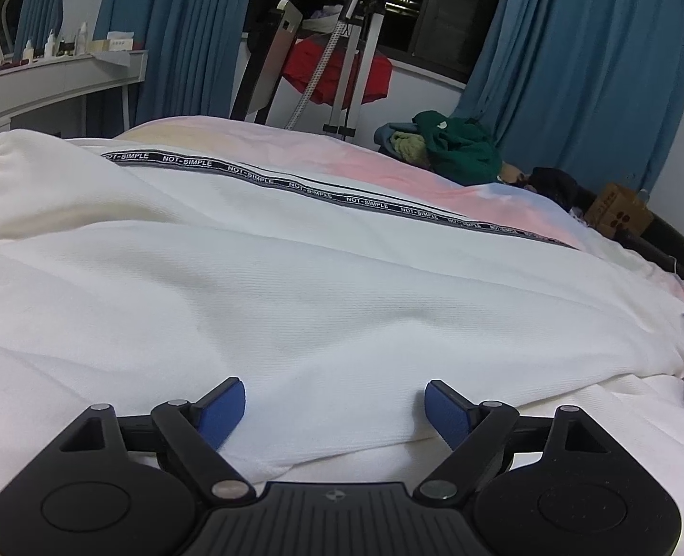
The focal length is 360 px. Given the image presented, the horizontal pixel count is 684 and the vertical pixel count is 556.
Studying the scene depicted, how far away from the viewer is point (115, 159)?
0.749 feet

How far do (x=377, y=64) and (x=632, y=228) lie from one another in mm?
1570

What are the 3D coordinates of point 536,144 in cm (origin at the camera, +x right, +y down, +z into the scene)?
(99.7, -69.9, 155.8)

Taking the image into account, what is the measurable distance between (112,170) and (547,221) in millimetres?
565

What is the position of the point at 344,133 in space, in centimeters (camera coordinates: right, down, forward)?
(0.8, -45.2, 105.7)

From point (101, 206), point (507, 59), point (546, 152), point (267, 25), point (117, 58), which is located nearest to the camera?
point (101, 206)

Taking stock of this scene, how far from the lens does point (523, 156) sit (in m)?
1.599

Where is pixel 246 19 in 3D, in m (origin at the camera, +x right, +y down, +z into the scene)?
(-0.449, -1.246, 1.339)

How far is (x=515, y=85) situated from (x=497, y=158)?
444 millimetres

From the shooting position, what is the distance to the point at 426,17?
1.407 meters

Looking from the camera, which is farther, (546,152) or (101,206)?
(546,152)

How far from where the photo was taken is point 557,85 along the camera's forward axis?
1.365 m

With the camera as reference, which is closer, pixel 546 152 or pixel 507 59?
pixel 507 59

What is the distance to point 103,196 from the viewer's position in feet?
0.650

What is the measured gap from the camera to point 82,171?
19.4cm

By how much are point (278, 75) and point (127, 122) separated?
0.894m

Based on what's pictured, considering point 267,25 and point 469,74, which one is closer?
point 267,25

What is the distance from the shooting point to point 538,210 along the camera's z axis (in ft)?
1.680

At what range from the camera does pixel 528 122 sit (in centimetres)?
149.3

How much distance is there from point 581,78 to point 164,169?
200.3 centimetres

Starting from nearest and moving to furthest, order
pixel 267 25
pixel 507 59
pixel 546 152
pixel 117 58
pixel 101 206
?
pixel 101 206, pixel 267 25, pixel 117 58, pixel 507 59, pixel 546 152

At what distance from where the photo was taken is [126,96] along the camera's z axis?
4.251 feet

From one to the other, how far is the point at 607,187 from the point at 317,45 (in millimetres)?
1606
